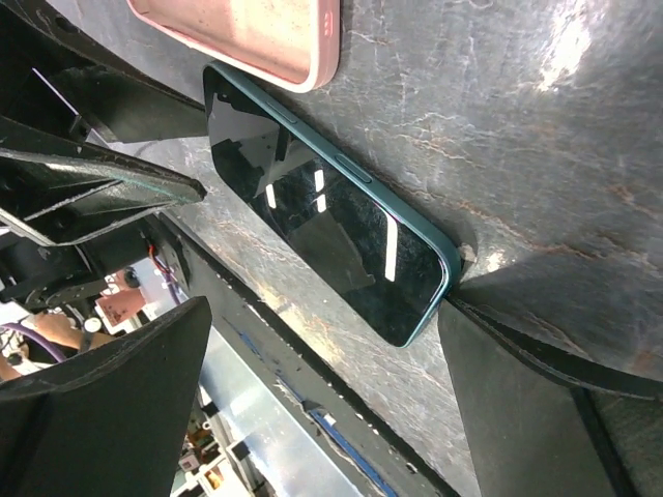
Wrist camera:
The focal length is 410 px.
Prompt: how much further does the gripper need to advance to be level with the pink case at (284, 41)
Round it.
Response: 8 cm

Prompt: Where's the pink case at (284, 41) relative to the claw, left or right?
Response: left

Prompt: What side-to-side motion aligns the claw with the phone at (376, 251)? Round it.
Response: 2 cm right

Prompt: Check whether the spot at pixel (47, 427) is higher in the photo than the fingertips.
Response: no

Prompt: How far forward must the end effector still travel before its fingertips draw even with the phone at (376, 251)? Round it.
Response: 2 cm

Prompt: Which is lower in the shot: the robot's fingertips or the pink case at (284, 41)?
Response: the robot's fingertips

